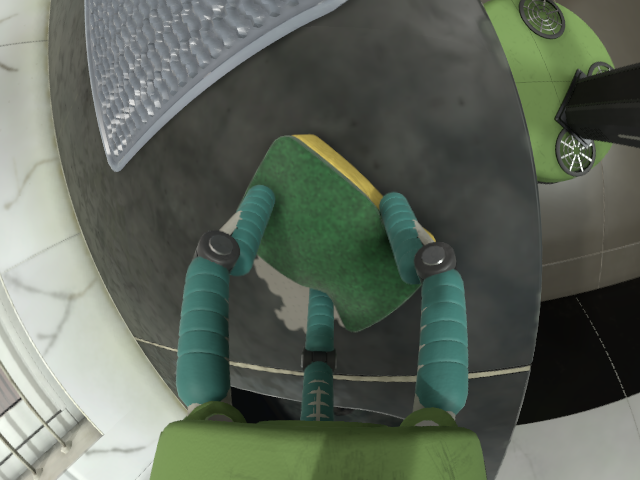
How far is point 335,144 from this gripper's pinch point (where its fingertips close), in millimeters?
53

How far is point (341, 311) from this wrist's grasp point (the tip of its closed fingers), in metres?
0.039

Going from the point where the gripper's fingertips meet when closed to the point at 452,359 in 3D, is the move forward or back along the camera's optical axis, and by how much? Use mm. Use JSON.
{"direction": "back", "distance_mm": 73}

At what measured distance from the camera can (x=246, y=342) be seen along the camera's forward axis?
24.1 centimetres

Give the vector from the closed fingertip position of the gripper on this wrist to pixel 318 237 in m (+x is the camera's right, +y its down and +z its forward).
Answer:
(-0.003, -0.003, -0.004)

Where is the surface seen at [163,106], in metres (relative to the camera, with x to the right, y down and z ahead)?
(-0.124, -0.106, 0.173)

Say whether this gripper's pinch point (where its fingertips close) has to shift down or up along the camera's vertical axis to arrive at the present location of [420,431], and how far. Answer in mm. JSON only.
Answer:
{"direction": "down", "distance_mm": 28}

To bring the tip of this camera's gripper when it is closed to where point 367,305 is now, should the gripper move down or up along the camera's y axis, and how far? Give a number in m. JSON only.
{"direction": "down", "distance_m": 0.031}

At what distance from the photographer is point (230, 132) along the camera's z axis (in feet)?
0.527

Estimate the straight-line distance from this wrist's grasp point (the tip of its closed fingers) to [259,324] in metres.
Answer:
0.127

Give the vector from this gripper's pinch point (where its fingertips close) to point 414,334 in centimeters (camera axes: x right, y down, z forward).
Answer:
(6.0, 6.0, 3.4)

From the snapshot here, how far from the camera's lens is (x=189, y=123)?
17.1cm

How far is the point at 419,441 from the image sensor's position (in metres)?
0.031

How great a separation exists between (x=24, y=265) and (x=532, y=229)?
0.602 meters

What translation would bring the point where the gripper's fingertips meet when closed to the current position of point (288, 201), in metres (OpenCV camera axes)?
(-0.017, -0.019, -0.005)

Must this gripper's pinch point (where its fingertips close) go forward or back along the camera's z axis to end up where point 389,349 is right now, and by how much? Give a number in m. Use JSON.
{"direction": "forward", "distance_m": 0.046}

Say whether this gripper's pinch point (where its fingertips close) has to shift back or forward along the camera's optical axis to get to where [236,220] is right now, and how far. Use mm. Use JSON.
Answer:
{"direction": "back", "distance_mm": 32}

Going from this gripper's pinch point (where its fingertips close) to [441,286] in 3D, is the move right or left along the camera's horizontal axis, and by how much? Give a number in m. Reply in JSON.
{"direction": "right", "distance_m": 0.033}

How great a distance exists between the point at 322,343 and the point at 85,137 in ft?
1.265

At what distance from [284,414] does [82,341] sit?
1.704ft
